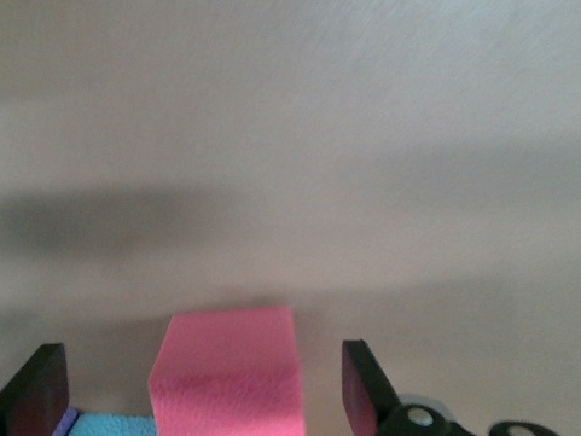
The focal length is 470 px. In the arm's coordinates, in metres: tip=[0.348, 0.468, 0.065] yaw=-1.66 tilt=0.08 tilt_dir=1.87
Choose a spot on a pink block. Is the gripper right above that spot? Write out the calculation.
Pink block: at (225, 381)
Where the gripper would land: (224, 278)
Error right in the image ≈ 0.006 m
Error up in the image ≈ -0.019 m
Image right, in the arm's axes = (cos(yaw), sin(yaw)) = (cos(-1.66), sin(-1.66)) = (-0.089, -0.996)
Image up, in the arm's axes = (-sin(yaw), cos(yaw)) = (0.996, -0.089)
Move = error right * image right + error up * image up = 0.006 * (-0.089, -0.996) + (-0.019) * (0.996, -0.089) = (-0.019, -0.004) m
Target = tip + move = (0.348, 0.468) + (-0.019, -0.004) = (0.329, 0.464) m
Distance to move = sqrt((-0.019)^2 + (-0.004)^2) = 0.019 m
Lined up (within 0.02 m)? 0.019 < 0.02, so yes
